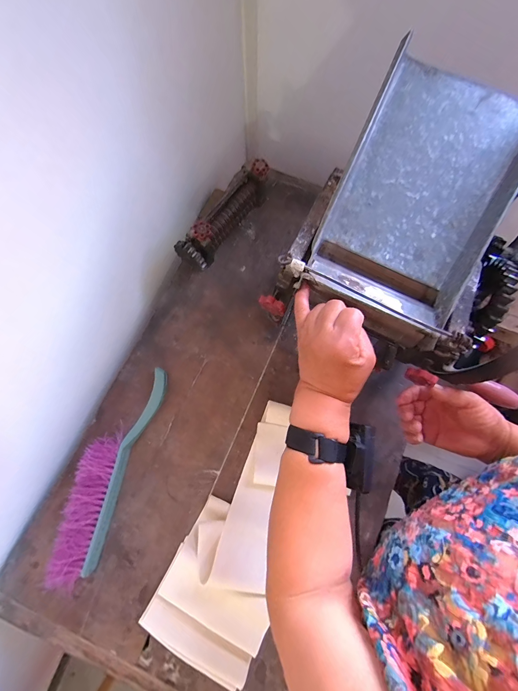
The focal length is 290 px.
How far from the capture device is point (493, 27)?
482 mm

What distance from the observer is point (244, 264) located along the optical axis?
616mm

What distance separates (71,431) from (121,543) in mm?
1720

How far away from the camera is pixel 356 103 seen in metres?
0.667

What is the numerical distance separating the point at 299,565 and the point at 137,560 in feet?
1.202

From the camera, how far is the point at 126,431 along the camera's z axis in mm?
511

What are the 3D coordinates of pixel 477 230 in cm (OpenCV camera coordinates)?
(25.5, -13.4, 33.7)

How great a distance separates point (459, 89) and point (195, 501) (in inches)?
27.18

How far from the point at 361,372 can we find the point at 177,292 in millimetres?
436

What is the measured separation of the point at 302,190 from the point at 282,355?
38.9 centimetres

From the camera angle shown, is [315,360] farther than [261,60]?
No

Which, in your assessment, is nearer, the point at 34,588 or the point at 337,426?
the point at 337,426

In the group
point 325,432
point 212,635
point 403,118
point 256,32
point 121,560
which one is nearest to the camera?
point 325,432

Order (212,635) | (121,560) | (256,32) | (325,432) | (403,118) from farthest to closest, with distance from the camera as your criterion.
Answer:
(256,32)
(121,560)
(212,635)
(403,118)
(325,432)

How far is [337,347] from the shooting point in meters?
0.270

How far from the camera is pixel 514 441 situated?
0.354 meters

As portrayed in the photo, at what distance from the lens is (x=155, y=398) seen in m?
0.515

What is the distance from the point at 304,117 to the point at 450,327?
0.684 metres

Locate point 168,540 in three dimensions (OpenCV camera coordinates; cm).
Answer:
(-15.2, 32.6, 48.4)

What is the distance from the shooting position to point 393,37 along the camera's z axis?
540 millimetres

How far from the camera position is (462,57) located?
22.45 inches

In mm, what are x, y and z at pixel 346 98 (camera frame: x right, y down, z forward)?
(198, -561, 657)

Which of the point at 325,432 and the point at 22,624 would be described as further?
the point at 22,624
